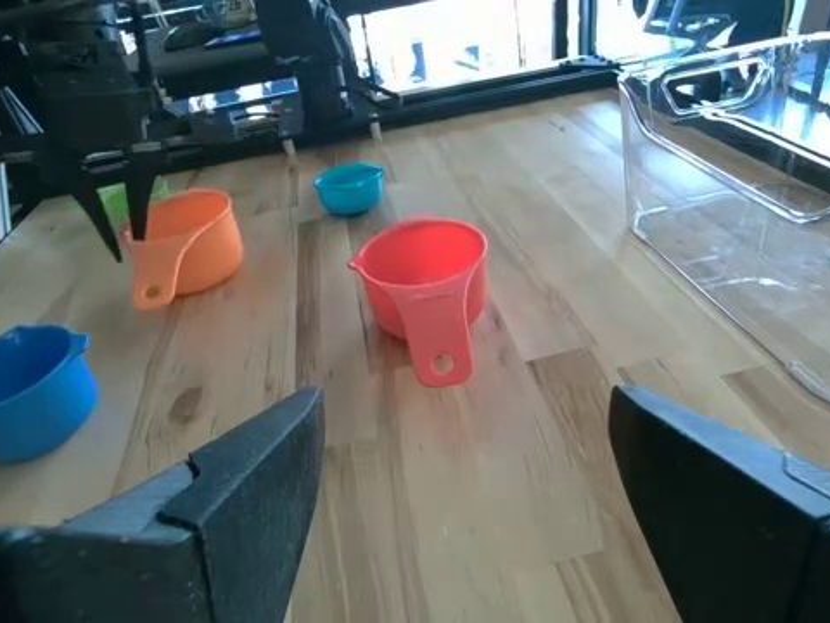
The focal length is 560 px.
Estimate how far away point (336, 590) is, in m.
0.225
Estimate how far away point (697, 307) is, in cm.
33.7
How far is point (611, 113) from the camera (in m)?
0.636
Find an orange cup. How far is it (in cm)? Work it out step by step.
Pixel: (189, 253)
Edge pixels: (134, 261), (237, 227)
Span in pixels = √((237 − 134)² + (261 − 227)²) = 108 px
True span ≈ 8.0 cm
Distance = focal length × true span / span in pixels = 560 × 8.0 / 108 = 41.5 cm
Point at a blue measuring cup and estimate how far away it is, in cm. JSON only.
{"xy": [31, 414], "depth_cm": 29.1}
